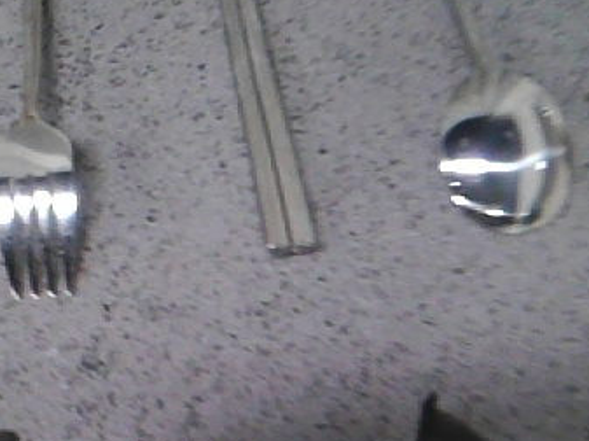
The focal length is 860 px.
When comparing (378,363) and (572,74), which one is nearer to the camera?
(378,363)

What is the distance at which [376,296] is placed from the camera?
0.788ft

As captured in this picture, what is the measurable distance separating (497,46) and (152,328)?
0.459 feet

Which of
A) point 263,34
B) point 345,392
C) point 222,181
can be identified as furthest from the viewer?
point 263,34

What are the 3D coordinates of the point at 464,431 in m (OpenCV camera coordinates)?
(0.021, 0.026, 0.109)

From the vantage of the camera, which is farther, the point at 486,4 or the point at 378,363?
the point at 486,4

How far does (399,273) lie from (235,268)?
0.150 feet

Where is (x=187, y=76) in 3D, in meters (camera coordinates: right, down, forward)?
(-0.034, -0.045, 0.270)

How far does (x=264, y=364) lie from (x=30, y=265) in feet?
0.234

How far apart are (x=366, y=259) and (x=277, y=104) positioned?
0.056 metres

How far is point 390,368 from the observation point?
9.10 inches

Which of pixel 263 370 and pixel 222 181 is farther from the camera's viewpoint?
pixel 222 181

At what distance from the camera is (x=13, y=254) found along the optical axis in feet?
0.766

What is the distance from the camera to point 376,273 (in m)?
0.243

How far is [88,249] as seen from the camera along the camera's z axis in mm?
241

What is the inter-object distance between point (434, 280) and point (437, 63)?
7.3cm

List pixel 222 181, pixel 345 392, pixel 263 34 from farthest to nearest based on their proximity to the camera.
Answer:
pixel 263 34 → pixel 222 181 → pixel 345 392

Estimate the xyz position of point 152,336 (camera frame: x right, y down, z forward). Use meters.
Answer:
(-0.038, 0.032, 0.231)

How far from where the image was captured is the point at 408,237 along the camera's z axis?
9.80 inches

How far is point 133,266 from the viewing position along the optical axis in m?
0.240

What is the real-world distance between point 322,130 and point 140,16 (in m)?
0.072

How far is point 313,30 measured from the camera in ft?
0.921

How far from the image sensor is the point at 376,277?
0.243m
